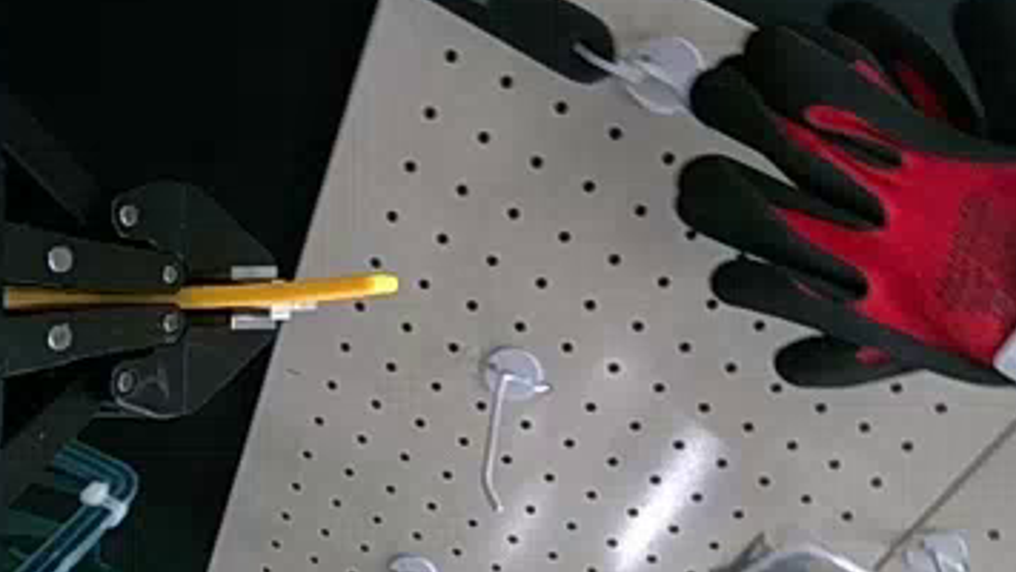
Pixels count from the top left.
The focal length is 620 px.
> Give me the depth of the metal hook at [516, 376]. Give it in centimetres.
35.5 centimeters
